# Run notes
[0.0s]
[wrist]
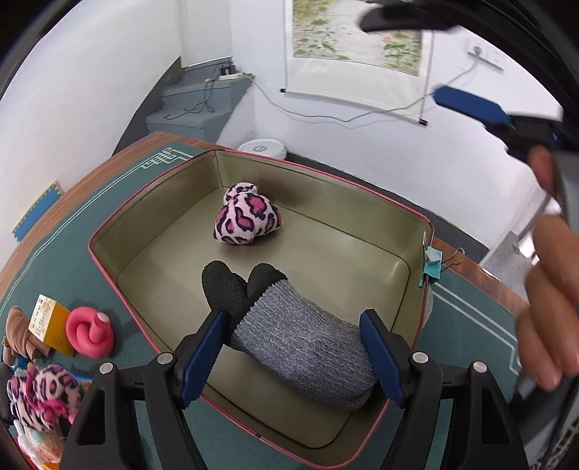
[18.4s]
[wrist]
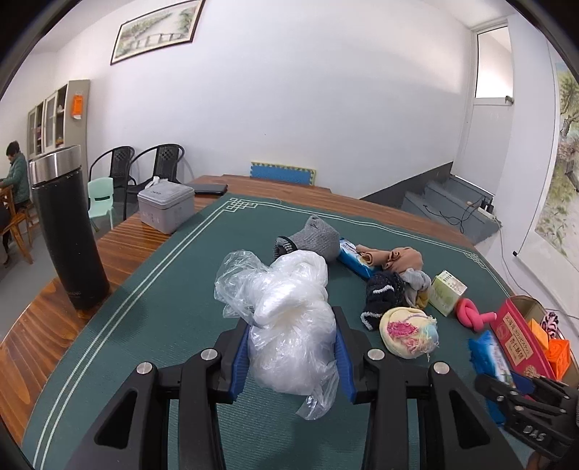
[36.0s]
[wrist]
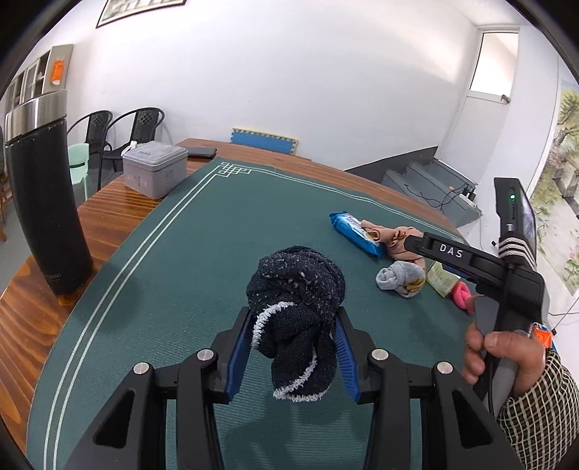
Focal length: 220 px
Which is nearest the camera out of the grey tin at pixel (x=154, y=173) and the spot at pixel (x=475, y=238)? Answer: The grey tin at pixel (x=154, y=173).
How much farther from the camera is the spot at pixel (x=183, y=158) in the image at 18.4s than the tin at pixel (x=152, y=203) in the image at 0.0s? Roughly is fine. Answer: 168 cm.
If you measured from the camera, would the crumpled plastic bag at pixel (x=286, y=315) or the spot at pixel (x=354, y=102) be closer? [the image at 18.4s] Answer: The crumpled plastic bag at pixel (x=286, y=315).
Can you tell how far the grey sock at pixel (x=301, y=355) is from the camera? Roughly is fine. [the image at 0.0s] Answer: ~10 cm.
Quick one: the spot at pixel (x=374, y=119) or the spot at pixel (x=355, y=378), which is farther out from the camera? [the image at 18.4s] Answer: The spot at pixel (x=374, y=119).
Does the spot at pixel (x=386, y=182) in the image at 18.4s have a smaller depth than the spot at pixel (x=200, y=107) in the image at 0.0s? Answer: Nope.
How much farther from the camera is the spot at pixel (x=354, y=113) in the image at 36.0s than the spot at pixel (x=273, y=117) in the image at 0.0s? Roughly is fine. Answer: 40 cm.
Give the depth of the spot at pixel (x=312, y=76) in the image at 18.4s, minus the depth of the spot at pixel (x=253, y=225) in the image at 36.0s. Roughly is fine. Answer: 113 cm.
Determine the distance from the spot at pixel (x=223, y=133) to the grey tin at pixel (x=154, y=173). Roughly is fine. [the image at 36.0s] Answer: ~178 cm.
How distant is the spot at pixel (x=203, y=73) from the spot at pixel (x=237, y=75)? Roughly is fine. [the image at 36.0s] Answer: ~31 cm.
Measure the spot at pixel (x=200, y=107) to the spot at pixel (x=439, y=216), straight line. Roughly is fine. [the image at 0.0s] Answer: ~164 cm.
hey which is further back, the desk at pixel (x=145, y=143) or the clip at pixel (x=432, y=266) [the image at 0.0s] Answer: The desk.
